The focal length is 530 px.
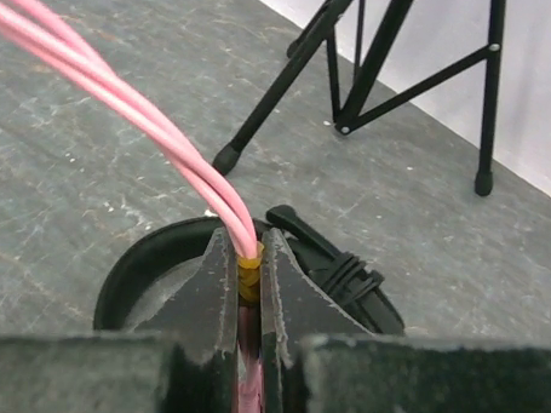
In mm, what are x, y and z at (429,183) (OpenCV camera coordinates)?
(155, -24, 533)

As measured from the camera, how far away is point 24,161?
0.394 m

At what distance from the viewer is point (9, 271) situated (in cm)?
32.6

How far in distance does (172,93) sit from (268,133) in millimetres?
104

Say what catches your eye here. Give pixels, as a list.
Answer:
- cable (50, 34)

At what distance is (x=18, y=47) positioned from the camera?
497 millimetres

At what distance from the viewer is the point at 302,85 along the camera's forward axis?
60.1 centimetres

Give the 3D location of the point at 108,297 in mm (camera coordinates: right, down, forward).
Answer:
(-97, 52, 301)

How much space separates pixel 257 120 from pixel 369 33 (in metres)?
0.324

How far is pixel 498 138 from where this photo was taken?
61.9 centimetres

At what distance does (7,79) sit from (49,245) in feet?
0.658

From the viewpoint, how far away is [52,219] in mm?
364

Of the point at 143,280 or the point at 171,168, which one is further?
the point at 171,168

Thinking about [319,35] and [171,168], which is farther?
[171,168]

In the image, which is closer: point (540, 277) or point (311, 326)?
point (311, 326)

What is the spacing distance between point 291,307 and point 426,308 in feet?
1.126

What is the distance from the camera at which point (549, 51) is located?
1.821ft

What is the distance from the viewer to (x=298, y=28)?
0.713 metres
